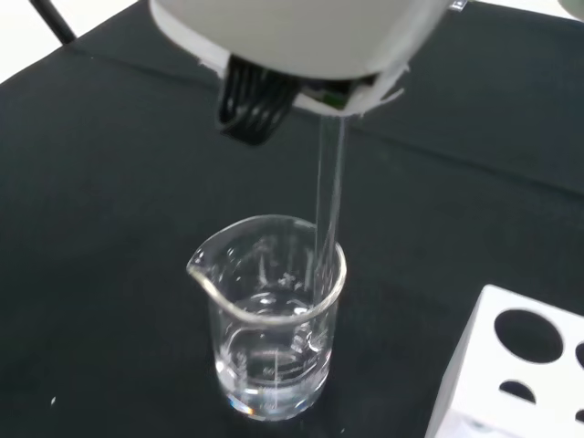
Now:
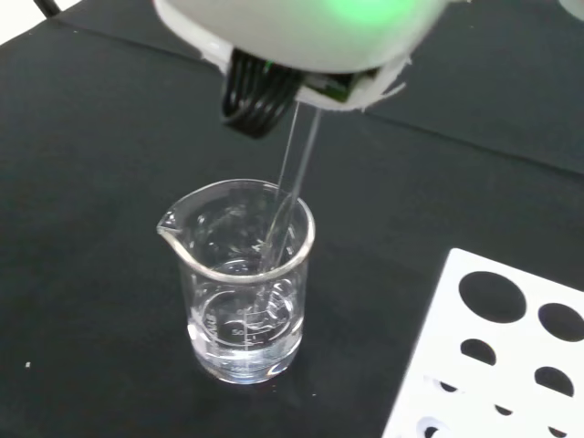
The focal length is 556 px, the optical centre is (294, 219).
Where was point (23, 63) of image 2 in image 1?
[39, 91]
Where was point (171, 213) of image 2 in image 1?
[200, 252]
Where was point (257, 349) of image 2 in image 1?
[286, 386]
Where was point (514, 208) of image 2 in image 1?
[536, 234]
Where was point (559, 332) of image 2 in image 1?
out of view
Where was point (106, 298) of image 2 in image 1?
[130, 332]
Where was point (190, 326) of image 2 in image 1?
[218, 363]
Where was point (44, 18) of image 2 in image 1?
[59, 45]
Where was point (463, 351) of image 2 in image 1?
[501, 391]
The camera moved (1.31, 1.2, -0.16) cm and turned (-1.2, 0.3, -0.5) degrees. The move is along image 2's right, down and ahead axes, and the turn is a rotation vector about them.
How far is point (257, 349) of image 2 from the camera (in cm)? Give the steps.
Match in image 1: (286, 386)
Lens distortion: small
Without the rotation = (286, 386) rotated by (1.2, -0.3, 0.5) degrees = (282, 373)
Disparity in x = 282 - 257 = 25 px
Pixels from centre = 282 - 294 = -12 px
Depth = (focal length * move right - pixels from centre * move ahead) / disparity = (556 * 1.31 - (-12) * (-0.16)) / 25 = (728.36 - 1.92) / 25 = 726.44 / 25 = 29.1 cm
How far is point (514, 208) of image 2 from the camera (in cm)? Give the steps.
Match in image 1: (536, 234)
Lens distortion: small
Without the rotation = (536, 234) rotated by (1.2, -0.3, 0.5) degrees = (532, 224)
Disparity in x = 532 - 514 = 18 px
Pixels from centre = 532 - 294 = 238 px
Depth = (focal length * move right - pixels from centre * move ahead) / disparity = (556 * 1.31 - 238 * (-0.16)) / 18 = (728.36 - (-38.08)) / 18 = 766.44 / 18 = 42.6 cm
